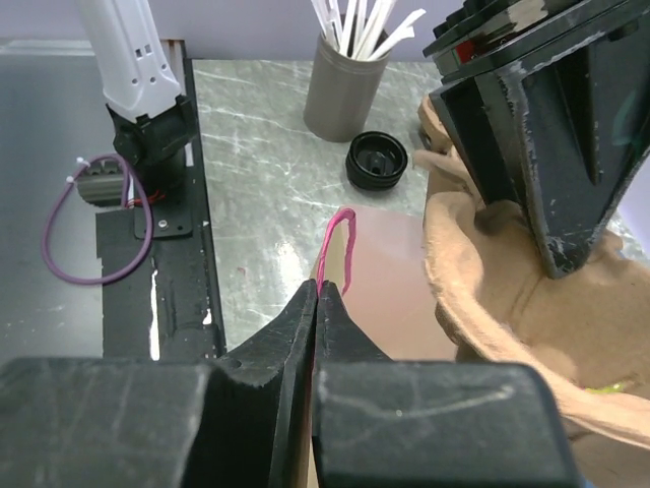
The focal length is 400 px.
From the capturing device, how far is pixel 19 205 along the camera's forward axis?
1.619 ft

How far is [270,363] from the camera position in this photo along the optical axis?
2.96 inches

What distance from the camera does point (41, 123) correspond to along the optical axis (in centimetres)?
55.7

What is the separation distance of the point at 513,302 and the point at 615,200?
4.9 centimetres

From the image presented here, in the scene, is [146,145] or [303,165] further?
[303,165]

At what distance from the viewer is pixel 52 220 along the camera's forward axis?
19.39 inches

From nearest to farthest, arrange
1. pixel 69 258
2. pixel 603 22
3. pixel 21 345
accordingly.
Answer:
pixel 603 22 → pixel 21 345 → pixel 69 258

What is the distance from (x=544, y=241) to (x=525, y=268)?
15 mm

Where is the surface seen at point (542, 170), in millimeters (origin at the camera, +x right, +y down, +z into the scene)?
(67, -23, 126)

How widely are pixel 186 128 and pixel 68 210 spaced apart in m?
0.194

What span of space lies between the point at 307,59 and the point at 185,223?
43.8cm

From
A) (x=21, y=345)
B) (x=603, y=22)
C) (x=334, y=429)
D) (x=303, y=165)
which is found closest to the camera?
(x=334, y=429)

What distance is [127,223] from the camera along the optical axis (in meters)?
0.509

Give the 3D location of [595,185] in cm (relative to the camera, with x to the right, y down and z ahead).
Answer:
(8.8, -1.9, 13.3)

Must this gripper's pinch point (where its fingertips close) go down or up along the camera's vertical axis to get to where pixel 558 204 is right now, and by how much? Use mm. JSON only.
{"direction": "up", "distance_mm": 31}

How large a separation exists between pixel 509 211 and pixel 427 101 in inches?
21.96

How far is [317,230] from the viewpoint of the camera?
1.864 ft

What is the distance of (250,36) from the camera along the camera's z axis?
0.711 m

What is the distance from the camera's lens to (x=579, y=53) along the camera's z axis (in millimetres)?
112

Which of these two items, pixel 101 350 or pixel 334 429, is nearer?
pixel 334 429

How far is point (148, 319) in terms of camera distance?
45.8cm

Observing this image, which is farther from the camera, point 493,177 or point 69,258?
point 69,258

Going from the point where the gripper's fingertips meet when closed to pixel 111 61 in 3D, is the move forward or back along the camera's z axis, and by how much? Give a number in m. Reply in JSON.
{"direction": "forward", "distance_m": 0.223}

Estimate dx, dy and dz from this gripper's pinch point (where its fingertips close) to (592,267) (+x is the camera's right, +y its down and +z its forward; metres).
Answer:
(0.104, -0.009, 0.000)

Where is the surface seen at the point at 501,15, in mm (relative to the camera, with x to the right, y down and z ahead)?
(46, -62, 108)

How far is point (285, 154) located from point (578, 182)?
1.741 ft

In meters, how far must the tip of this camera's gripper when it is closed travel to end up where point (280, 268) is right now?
0.384
